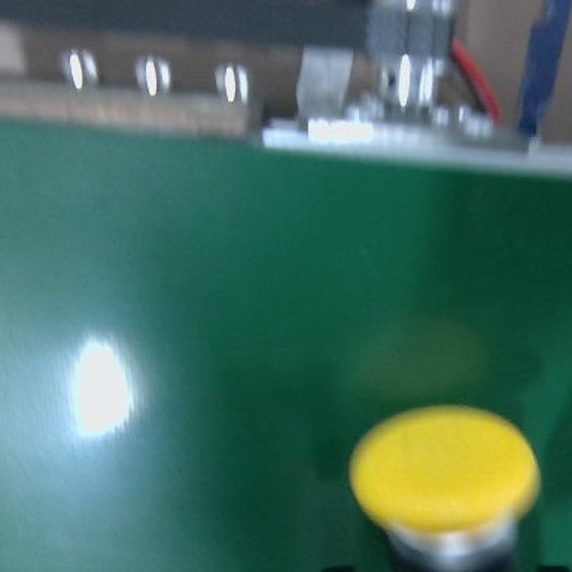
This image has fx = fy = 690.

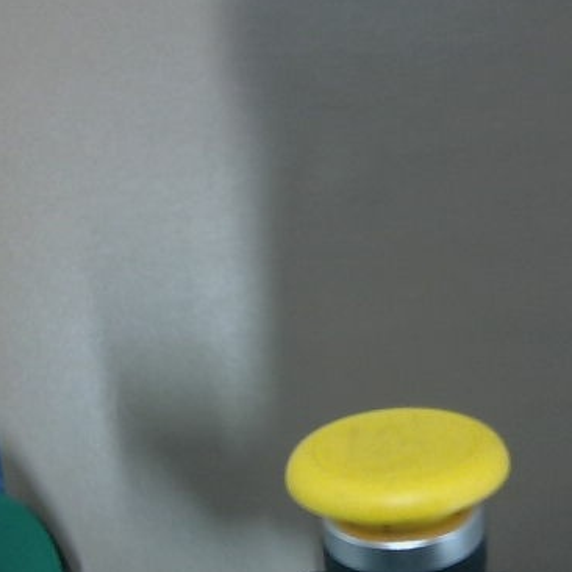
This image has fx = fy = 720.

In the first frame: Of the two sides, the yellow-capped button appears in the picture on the right.
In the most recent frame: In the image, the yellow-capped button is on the right.
